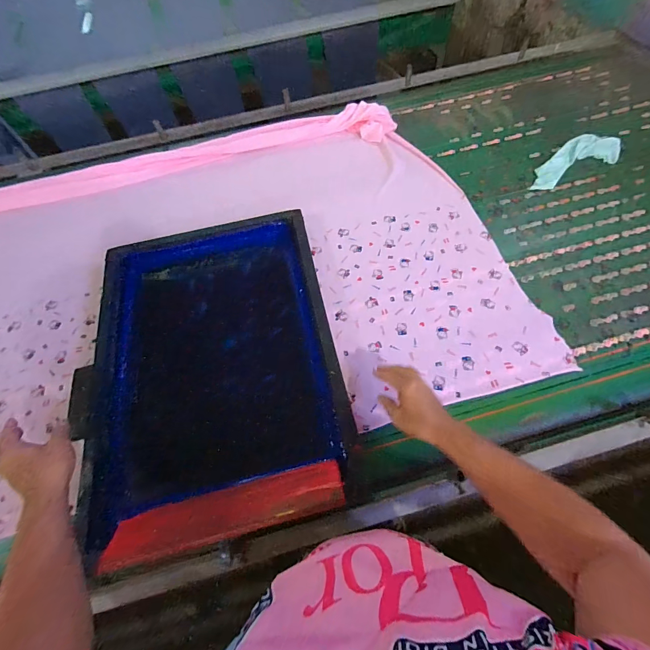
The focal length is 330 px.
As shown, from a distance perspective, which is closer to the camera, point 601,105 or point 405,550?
point 405,550

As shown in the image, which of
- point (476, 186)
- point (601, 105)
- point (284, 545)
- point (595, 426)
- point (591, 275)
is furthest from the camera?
point (601, 105)

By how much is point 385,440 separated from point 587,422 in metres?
0.408

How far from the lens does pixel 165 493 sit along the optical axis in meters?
0.620

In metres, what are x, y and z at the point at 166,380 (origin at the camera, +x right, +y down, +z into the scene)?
(-0.347, 0.121, 0.722)

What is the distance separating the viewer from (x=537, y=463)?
62.3cm

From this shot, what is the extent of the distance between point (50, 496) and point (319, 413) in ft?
1.426

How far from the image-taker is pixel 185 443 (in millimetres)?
669

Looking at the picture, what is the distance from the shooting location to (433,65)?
161.1 cm

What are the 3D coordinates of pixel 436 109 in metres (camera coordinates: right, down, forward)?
(0.385, -0.741, 1.134)

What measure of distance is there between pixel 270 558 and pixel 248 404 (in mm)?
281

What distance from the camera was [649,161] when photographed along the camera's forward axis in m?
0.961

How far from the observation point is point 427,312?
2.570 ft

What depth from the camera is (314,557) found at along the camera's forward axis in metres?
0.427

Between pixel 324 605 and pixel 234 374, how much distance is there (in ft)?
1.526

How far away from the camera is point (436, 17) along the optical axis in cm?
149.0

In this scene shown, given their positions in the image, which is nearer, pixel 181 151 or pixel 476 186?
pixel 476 186

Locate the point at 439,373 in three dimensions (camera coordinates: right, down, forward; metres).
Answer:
(0.247, 0.105, 0.714)

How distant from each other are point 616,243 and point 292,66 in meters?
1.567

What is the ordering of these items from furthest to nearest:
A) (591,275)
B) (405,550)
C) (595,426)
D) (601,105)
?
(601,105)
(591,275)
(595,426)
(405,550)

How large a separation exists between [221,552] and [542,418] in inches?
25.93

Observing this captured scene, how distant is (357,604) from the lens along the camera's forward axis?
35.8 centimetres

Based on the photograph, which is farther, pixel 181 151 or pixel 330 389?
pixel 181 151
